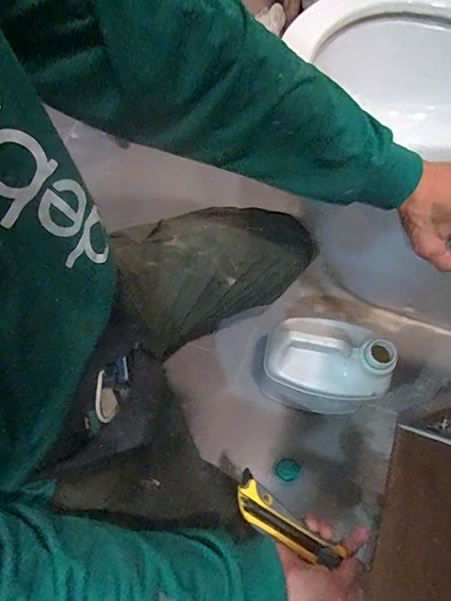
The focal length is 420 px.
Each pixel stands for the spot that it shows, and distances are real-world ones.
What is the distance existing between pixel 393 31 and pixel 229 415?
27.41 inches

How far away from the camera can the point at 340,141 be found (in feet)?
1.323

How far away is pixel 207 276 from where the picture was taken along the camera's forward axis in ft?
2.003

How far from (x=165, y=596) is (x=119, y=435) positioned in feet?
0.582

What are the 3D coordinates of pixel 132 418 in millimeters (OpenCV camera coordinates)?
(-111, 141, 503)

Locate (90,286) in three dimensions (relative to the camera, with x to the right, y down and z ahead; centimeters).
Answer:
(-13.8, -1.4, 43.2)

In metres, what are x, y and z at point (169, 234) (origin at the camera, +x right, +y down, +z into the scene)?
(-0.079, -0.094, 0.601)

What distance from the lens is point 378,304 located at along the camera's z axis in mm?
833

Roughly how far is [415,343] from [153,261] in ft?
1.672

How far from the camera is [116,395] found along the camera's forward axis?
0.493 m

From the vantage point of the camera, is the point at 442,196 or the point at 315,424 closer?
the point at 442,196

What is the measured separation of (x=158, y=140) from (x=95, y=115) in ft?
0.204

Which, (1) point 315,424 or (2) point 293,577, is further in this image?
(1) point 315,424

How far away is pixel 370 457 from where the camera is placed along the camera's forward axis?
74.3 cm

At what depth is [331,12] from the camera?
2.170 feet

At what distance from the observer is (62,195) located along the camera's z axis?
0.361 metres

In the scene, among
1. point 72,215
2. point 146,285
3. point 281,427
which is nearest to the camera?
point 72,215

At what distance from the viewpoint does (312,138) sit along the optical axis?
405 millimetres

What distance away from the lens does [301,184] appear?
1.440 feet

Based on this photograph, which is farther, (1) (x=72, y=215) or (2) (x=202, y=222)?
(2) (x=202, y=222)

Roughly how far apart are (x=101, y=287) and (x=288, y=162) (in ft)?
0.764

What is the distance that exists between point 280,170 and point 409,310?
50.5 centimetres

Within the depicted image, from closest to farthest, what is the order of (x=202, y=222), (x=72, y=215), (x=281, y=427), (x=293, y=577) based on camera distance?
(x=72, y=215)
(x=293, y=577)
(x=202, y=222)
(x=281, y=427)
